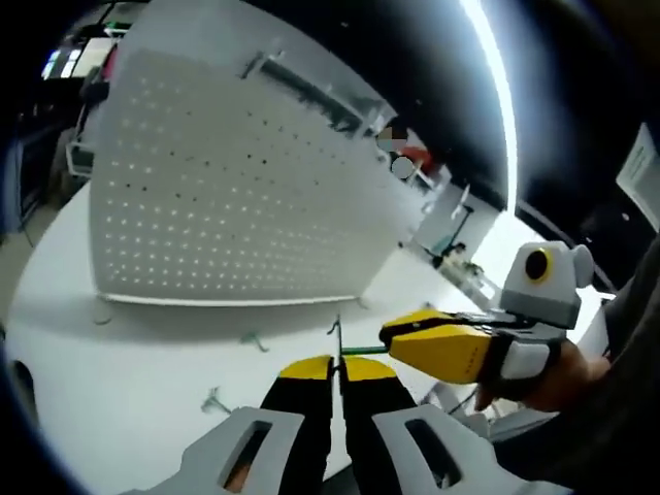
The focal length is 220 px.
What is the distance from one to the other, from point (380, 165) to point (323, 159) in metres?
0.135

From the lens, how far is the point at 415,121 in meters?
3.223

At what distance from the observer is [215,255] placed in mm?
320

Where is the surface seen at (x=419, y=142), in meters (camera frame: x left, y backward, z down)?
(-1.704, -3.725, -2.173)

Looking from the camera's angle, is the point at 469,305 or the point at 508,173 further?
the point at 508,173

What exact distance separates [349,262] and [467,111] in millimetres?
3256

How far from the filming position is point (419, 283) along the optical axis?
49.08 inches

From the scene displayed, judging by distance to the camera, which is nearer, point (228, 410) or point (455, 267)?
point (228, 410)

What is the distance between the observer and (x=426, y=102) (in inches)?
100.95

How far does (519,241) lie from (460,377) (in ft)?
18.807

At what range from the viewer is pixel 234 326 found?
36.3 cm

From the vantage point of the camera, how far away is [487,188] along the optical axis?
13.283 ft

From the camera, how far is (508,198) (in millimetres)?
3413

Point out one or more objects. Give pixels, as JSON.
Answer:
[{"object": "thin metal hook", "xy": [339, 338]}, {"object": "table", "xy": [125, 361]}]

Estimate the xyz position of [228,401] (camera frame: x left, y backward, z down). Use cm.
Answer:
(14.9, -23.2, 21.2)

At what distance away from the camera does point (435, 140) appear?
3506 millimetres

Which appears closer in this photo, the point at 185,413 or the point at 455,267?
the point at 185,413

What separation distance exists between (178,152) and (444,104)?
350.8 centimetres
